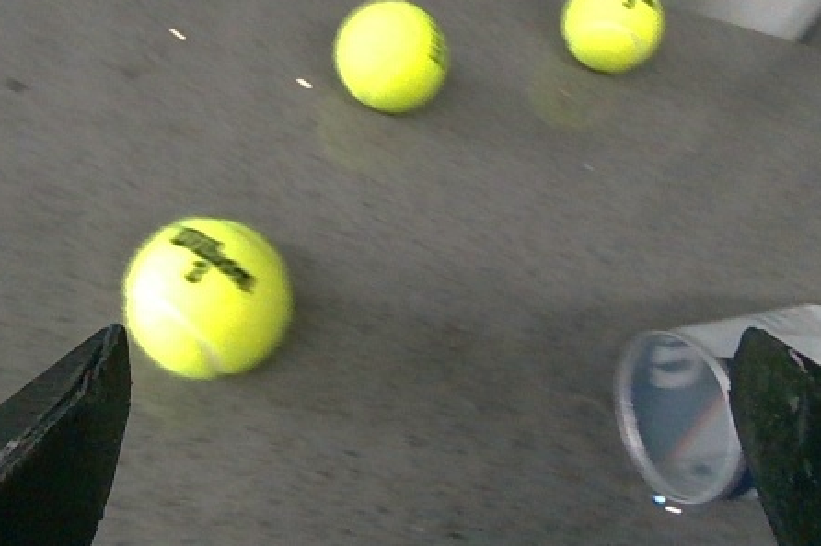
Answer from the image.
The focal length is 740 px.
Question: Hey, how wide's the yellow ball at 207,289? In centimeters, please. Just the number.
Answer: 6.9

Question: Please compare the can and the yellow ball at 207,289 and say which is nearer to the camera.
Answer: yellow ball

